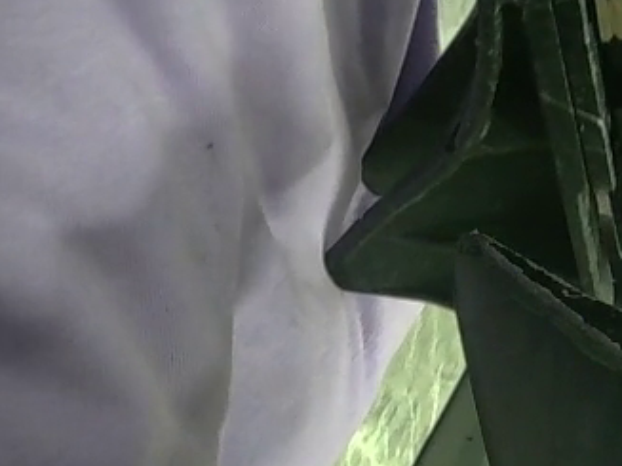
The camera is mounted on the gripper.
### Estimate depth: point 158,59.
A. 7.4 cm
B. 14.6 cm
B. 14.6 cm

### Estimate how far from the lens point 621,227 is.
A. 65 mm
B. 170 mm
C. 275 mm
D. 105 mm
B. 170 mm

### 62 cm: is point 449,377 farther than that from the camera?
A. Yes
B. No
B. No

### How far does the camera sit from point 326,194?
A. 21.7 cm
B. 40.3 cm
A. 21.7 cm

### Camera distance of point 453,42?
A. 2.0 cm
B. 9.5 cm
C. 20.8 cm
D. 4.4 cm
C. 20.8 cm

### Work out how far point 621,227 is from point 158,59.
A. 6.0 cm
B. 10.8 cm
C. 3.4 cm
B. 10.8 cm

